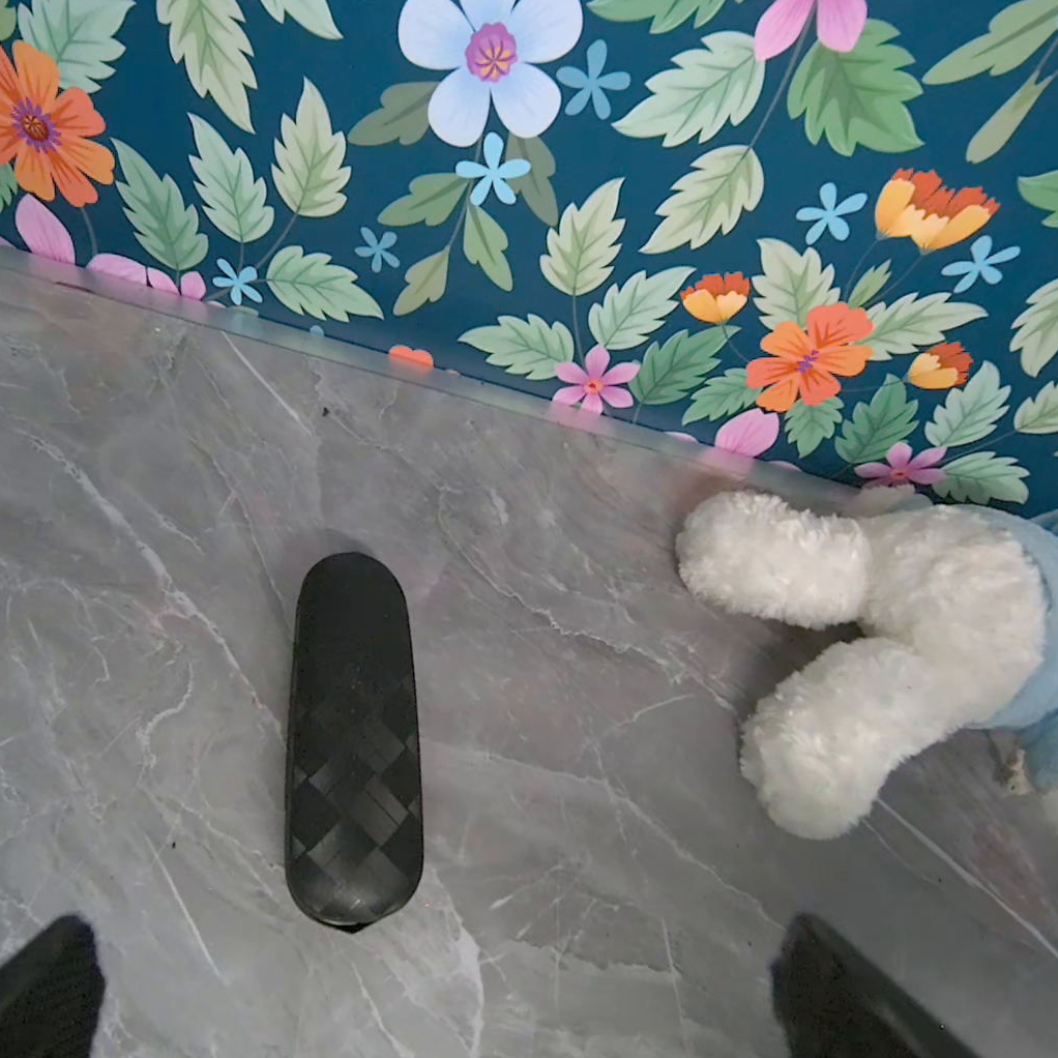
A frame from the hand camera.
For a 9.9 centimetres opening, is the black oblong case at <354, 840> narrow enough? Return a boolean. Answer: True
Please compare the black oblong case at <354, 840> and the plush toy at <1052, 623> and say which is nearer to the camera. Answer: I'd say the black oblong case.
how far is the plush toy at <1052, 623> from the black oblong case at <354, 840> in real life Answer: Around 14.2 inches.
